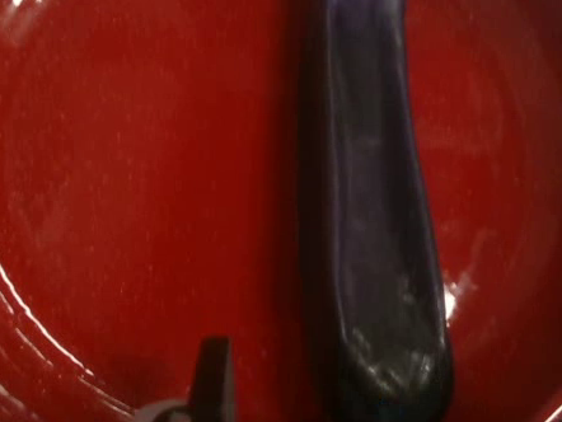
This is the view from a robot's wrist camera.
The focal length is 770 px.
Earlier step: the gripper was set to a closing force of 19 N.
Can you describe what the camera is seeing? A long, dark purple eggplant lies on a shiny red dish with a rounded rim. Part of a dark gripper finger shows at the bottom edge, to the left of the eggplant.
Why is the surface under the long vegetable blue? It isn't blue; the surface under the vegetable is red.
distance camera the surface at (x=413, y=361)
Give it in cm. 21.5 cm
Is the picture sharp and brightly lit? No, it is somewhat dim and soft, with a few bright reflections on the glossy surfaces.
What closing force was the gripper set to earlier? The gripper was set to a closing force of 19 N.
